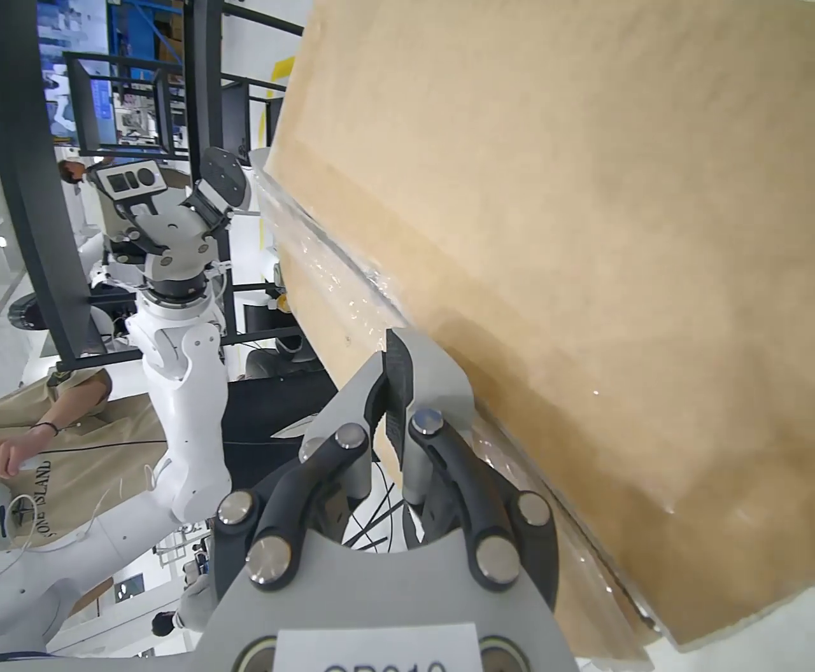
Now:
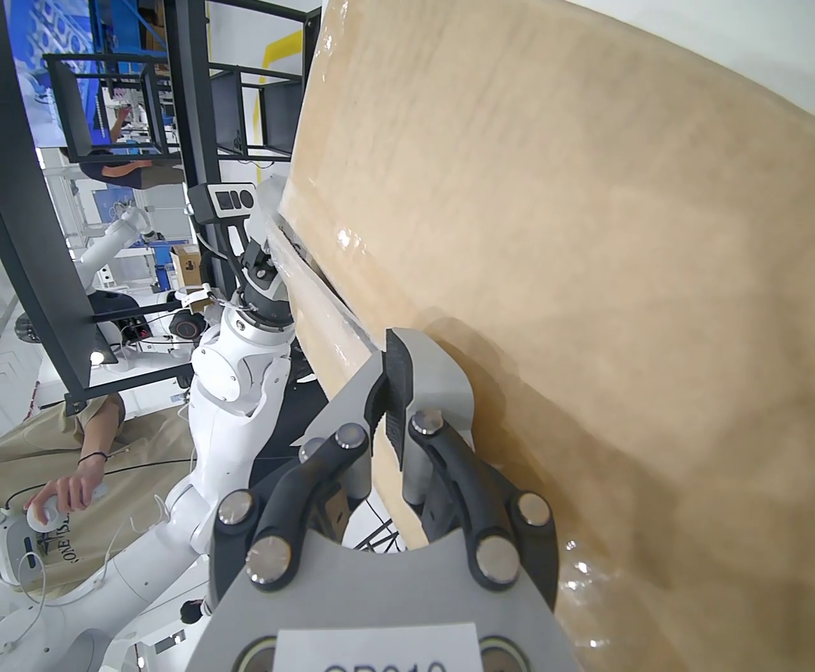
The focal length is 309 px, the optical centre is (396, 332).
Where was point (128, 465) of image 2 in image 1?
[111, 442]
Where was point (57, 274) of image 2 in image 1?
[62, 252]
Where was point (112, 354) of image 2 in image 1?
[102, 344]
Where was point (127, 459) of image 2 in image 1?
[109, 435]
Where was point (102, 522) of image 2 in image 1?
[81, 497]
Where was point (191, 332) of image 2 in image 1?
hidden
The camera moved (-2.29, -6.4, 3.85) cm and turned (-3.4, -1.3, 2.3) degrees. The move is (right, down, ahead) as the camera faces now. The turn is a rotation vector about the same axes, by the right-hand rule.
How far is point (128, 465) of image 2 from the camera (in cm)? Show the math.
Same point in image 1: (111, 442)
Lens distortion: too large to triangulate
Estimated depth ≈ 72.1 cm
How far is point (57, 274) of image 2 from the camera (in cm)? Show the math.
Same point in image 1: (62, 252)
Lens distortion: too large to triangulate
Estimated depth ≈ 58.7 cm
